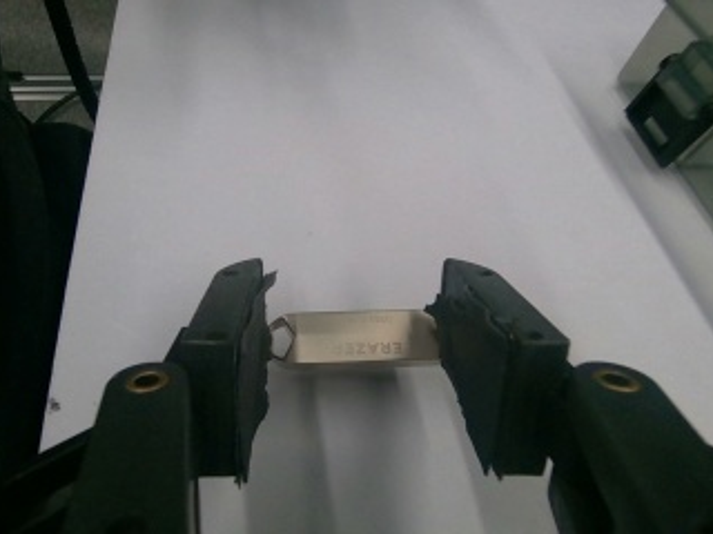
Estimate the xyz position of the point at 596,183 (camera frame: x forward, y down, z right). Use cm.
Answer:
(16.9, -2.8, 7.9)

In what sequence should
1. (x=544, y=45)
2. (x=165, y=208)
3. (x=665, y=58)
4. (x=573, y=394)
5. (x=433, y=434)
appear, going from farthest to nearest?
(x=544, y=45) > (x=665, y=58) > (x=165, y=208) > (x=433, y=434) > (x=573, y=394)

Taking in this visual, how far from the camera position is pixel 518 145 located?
174mm

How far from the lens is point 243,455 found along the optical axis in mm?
71

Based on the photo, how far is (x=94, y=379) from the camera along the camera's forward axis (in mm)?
107

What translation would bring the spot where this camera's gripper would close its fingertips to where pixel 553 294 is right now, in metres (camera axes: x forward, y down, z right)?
(0.028, 0.001, 0.056)

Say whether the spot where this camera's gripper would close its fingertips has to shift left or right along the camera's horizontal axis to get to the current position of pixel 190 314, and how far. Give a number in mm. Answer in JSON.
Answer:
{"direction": "left", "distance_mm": 41}

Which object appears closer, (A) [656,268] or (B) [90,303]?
(B) [90,303]

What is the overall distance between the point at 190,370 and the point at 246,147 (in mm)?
102

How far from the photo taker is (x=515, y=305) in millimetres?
80

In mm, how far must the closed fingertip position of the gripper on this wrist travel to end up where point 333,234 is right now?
33

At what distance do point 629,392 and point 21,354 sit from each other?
0.419 feet

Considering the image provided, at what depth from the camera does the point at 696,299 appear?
0.148 meters

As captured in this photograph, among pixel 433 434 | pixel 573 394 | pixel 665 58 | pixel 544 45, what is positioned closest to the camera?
pixel 573 394

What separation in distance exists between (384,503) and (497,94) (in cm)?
15.1

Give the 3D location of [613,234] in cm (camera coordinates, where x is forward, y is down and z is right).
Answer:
(15.7, -1.0, 7.9)

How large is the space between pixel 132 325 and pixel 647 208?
0.162 m

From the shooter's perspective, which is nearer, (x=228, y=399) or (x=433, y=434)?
(x=228, y=399)

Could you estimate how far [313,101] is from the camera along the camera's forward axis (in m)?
0.171

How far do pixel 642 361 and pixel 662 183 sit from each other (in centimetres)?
7.3

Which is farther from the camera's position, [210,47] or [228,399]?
[210,47]

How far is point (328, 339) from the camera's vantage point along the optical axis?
8.9 cm

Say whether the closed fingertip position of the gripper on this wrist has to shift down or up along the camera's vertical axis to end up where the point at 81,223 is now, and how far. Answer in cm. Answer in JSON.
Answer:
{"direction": "up", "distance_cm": 1.9}

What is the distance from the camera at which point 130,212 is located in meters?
0.133

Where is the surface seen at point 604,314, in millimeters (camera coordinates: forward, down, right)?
(140, 13, 68)

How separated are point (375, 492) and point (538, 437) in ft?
0.147

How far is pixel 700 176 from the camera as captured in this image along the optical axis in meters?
0.167
